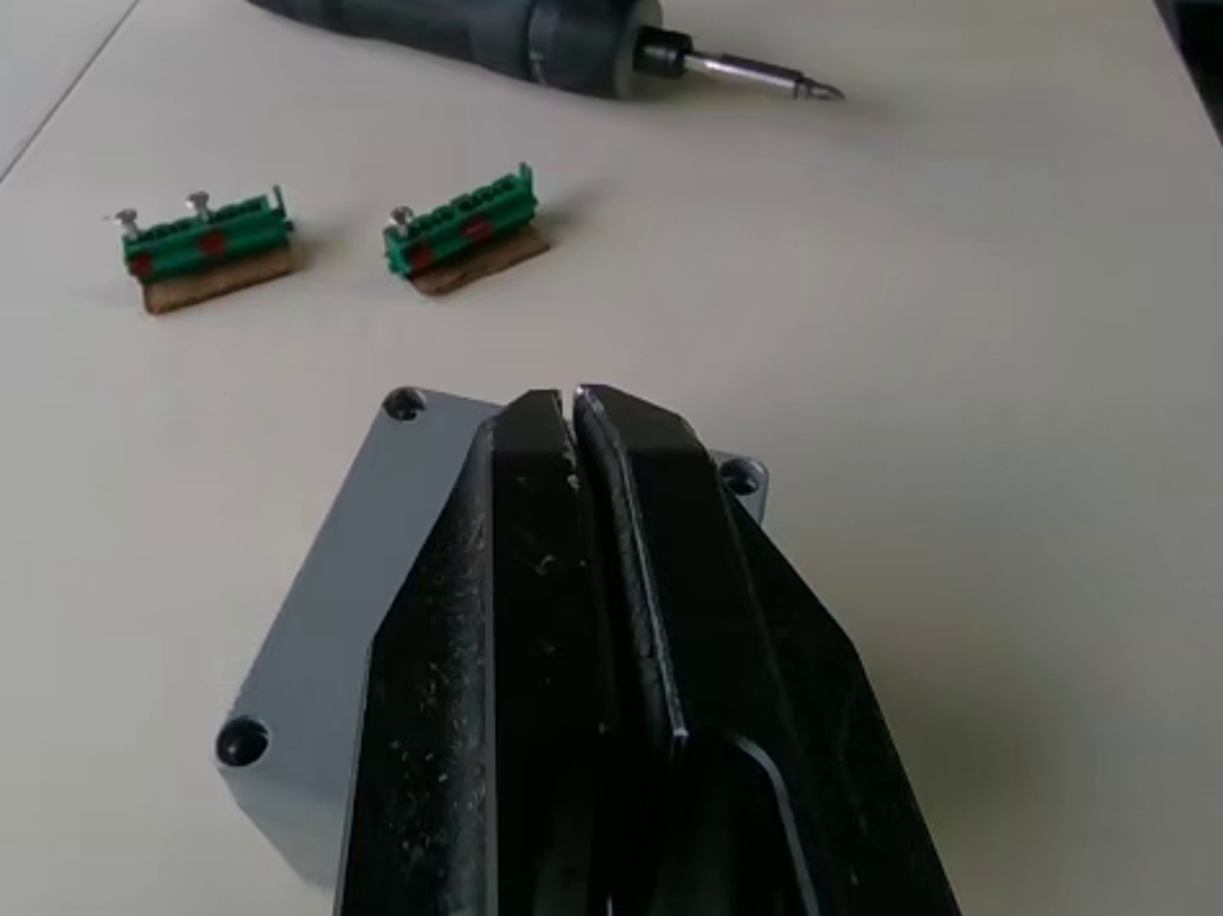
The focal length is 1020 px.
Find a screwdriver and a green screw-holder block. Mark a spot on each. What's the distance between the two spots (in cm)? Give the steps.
Screwdriver: pixel (579, 32), depth ≈ 30.7 cm
Green screw-holder block: pixel (499, 207), depth ≈ 28.6 cm
Offset in the image plane ≈ 6.1 cm
Depth offset = 30.7 - 28.6 = 2.1 cm
Straight-line distance = √(offset in the image plane² + depth offset²) = √(6.1² + 2.1²) = 6.5 cm
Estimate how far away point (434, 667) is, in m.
0.064
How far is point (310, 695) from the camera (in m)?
0.154
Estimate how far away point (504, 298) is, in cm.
27.8
